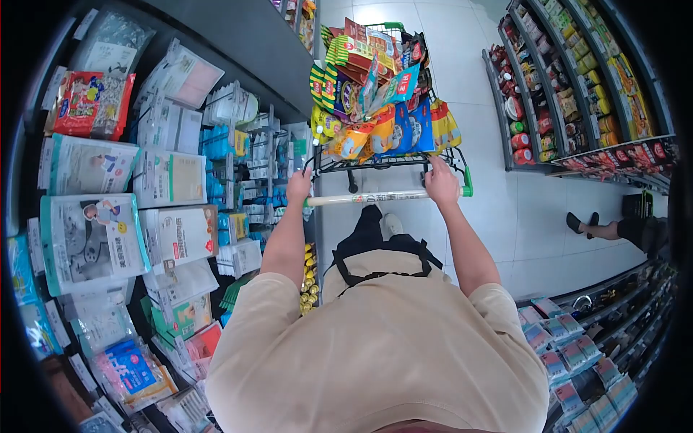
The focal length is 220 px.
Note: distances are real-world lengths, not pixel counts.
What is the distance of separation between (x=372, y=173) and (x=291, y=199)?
98.0 centimetres

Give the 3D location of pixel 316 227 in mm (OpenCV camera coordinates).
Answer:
(-217, 79, 1506)

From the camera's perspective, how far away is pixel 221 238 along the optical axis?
833mm

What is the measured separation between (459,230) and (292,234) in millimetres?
374

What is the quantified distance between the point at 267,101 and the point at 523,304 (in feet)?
7.703

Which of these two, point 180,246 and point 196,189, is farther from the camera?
point 196,189

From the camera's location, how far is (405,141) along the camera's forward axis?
0.660 meters

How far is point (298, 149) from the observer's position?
1444mm

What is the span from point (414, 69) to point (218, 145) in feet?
2.661

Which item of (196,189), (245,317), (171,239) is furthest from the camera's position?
(196,189)

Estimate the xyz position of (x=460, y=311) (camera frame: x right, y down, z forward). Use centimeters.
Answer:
(17.2, 14.7, 28.7)

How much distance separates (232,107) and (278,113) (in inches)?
16.33

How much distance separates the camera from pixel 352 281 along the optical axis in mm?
514

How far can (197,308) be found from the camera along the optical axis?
658 millimetres

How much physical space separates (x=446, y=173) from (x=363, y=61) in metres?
0.501

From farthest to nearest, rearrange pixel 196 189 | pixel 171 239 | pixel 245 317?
pixel 196 189 → pixel 171 239 → pixel 245 317

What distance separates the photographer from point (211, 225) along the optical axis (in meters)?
0.702

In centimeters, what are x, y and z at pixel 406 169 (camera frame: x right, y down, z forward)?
(40.3, -32.3, 149.0)

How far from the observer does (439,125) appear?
0.622 meters

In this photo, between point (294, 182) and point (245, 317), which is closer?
point (245, 317)

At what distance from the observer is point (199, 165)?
0.672 metres

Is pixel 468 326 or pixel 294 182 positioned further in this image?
pixel 294 182

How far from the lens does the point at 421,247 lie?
2.286 ft
